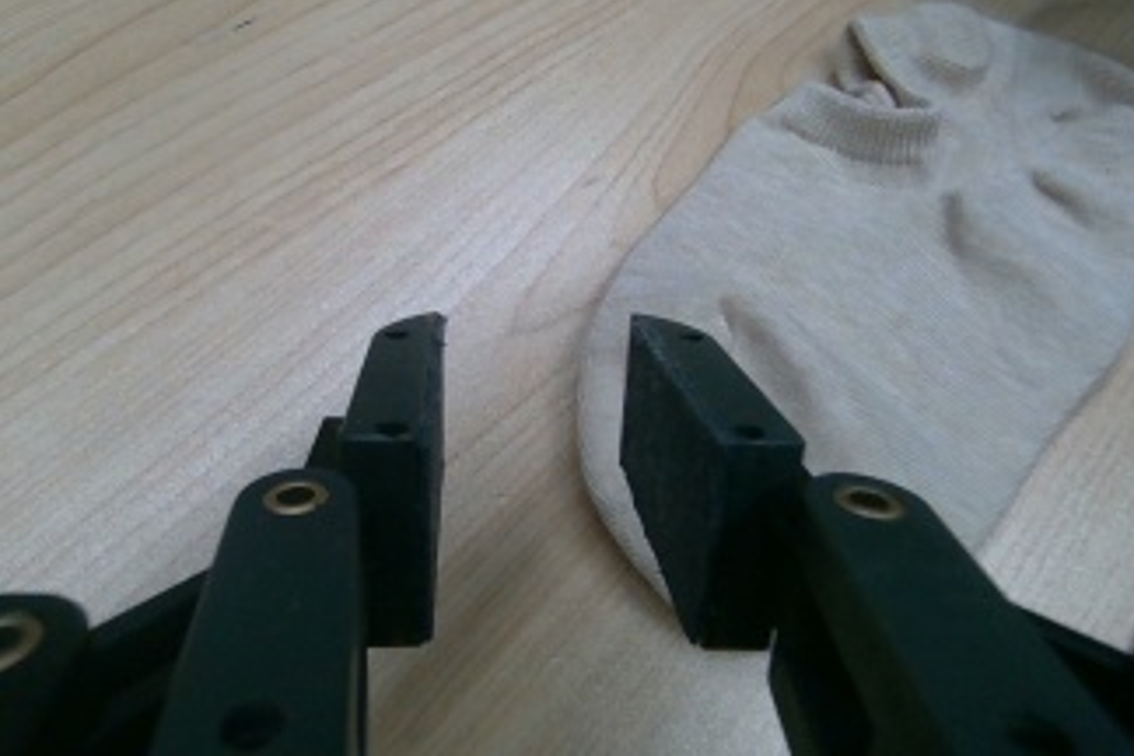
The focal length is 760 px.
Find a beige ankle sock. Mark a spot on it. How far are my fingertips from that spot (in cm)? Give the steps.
Where the fingertips would meet: pixel (527, 386), depth ≈ 11.4 cm
Beige ankle sock: pixel (908, 246), depth ≈ 16.0 cm
Ahead = object depth − fingertip depth = 16.0 − 11.4 = 4.6 cm
Right of the fingertips ≈ 8.5 cm
Down from the fingertips ≈ -2.7 cm
Total distance = √(ahead² + right² + down²) = √(4.6² + 8.5² + (-2.7)²) = 10.0 cm
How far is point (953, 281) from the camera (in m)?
0.156
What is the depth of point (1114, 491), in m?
0.142
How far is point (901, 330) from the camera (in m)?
0.151
